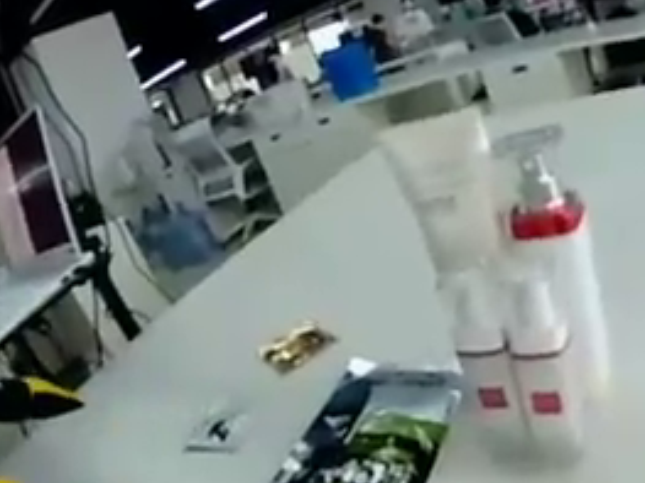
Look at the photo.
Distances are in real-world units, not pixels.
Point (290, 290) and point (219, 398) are 8 inches apart.
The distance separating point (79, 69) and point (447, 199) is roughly 194 inches.
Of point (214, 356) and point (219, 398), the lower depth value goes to point (219, 398).
